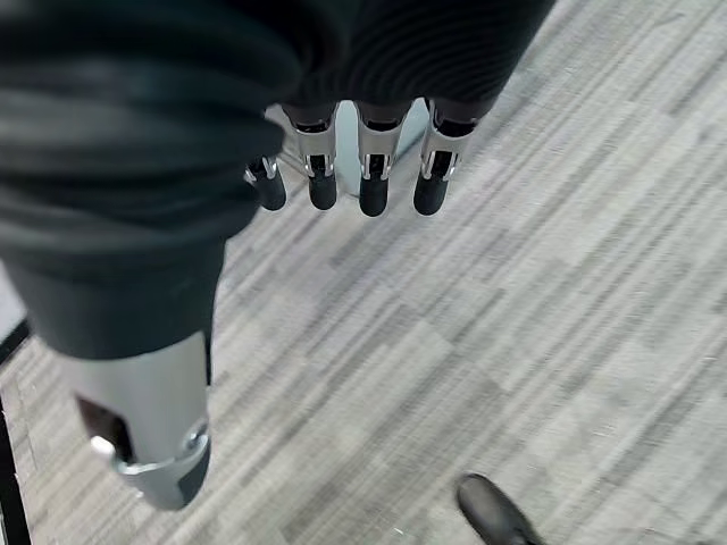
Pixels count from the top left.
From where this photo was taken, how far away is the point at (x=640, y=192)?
24.8 inches.
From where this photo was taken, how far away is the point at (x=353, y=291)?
30.7 inches.
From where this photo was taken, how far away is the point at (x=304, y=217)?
35.6 inches.
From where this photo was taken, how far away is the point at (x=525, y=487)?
21.7 inches.
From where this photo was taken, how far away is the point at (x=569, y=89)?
29.2 inches.
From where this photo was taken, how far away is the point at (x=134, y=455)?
2.6 inches.
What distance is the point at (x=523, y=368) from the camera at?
23.9 inches.
